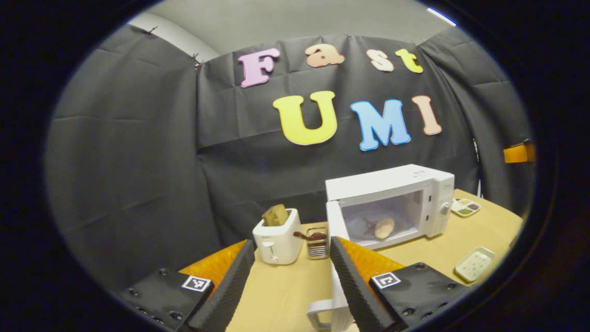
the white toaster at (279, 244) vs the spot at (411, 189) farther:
the white toaster at (279, 244)
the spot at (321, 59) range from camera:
87.3cm
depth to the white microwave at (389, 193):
39.9cm
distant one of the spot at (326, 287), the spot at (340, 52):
the spot at (340, 52)
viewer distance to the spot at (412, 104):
78.9cm
